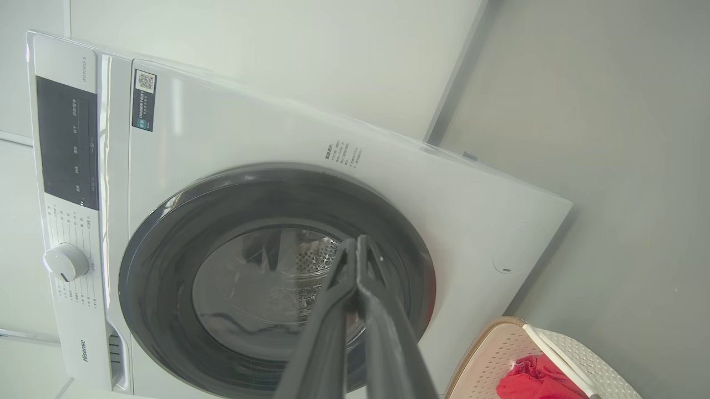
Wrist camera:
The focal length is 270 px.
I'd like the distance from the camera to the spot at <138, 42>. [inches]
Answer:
26.5in.
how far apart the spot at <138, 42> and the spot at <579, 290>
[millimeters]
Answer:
1126mm.
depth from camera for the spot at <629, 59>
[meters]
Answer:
0.401m.
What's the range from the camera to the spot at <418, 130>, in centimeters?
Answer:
87.8cm.
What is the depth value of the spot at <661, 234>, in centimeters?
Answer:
35.3cm.
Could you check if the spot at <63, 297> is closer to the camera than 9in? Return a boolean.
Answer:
False
